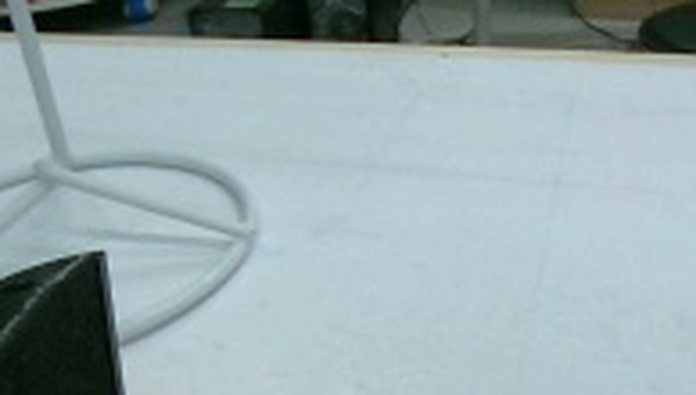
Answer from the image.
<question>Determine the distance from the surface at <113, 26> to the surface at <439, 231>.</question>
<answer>The segment joining the surface at <113, 26> and the surface at <439, 231> has a length of 279.0cm.</answer>
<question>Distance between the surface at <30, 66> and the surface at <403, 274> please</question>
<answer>The surface at <30, 66> and the surface at <403, 274> are 13.7cm apart.</answer>
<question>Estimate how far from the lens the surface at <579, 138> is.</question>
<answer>The estimated depth of the surface at <579, 138> from the camera is 33.3cm.</answer>
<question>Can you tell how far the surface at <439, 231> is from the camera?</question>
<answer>The camera depth at the surface at <439, 231> is 27.5cm.</answer>
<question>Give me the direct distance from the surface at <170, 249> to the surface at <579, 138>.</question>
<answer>Measured point to point, the surface at <170, 249> and the surface at <579, 138> are 17.7cm apart.</answer>
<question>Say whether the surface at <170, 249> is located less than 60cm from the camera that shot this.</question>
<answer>yes</answer>
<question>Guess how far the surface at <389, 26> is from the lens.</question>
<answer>The camera is separated from the surface at <389, 26> by 190.8cm.</answer>
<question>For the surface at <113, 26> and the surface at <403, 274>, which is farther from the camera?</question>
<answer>Of the surface at <113, 26> and the surface at <403, 274>, the more distant from the viewpoint is the surface at <113, 26>.</answer>
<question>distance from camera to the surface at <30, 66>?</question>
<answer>The estimated depth of the surface at <30, 66> from the camera is 25.7cm.</answer>
